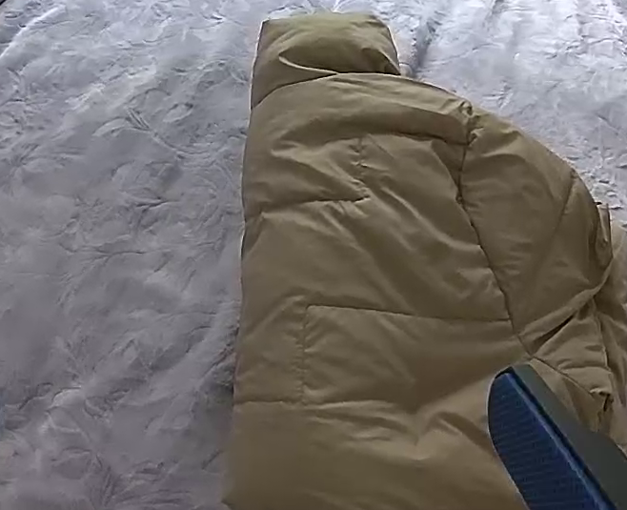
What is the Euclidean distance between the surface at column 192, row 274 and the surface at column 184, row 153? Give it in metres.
0.125 m
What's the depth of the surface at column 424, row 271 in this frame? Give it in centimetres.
36.6 cm
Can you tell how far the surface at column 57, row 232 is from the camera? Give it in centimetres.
49.6 cm
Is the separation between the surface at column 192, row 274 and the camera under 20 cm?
no
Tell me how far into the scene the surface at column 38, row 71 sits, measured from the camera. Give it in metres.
0.593 m
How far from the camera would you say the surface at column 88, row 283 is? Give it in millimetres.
475 mm
